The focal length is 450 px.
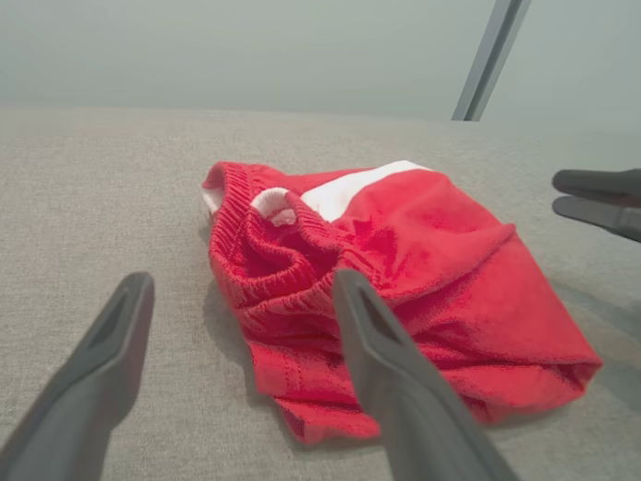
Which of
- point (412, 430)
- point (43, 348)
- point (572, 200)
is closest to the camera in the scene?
point (412, 430)

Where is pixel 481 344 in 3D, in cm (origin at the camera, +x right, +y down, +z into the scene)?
(6.3, 4.1, 19.6)

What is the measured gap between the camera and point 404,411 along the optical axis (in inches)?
2.87

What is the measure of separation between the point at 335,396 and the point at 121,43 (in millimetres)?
636

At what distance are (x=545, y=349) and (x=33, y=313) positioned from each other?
221 mm

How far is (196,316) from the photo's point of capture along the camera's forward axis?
0.212 meters

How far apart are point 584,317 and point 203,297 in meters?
0.208

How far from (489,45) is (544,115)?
21.2 cm

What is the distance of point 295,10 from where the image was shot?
67.8 centimetres

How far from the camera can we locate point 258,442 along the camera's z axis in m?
0.179

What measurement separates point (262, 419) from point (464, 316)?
0.091 meters

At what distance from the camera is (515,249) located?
0.741 feet

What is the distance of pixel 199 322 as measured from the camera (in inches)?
8.25

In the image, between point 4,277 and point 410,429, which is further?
point 4,277

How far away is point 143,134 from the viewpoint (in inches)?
13.85

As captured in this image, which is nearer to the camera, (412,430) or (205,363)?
(412,430)

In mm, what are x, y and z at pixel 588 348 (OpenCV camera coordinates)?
(111, 45, 211)

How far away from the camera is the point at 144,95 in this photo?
26.87 inches

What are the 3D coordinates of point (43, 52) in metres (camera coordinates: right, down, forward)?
(-0.399, -0.272, 0.598)

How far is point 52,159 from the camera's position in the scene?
29.7cm

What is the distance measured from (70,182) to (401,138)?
289 mm

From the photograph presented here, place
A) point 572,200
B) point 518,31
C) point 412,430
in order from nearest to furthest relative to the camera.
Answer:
1. point 412,430
2. point 572,200
3. point 518,31

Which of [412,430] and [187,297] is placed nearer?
[412,430]
